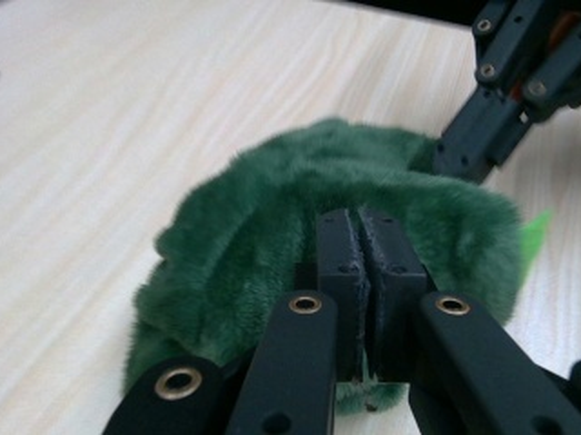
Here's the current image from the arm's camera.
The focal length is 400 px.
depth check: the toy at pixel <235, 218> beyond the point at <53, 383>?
No
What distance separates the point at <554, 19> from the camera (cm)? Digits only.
16.1
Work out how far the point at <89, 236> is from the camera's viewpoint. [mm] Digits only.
231
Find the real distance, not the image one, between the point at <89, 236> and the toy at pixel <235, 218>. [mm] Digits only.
124
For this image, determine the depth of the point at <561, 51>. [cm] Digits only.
14.1
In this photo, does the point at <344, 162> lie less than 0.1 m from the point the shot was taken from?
No
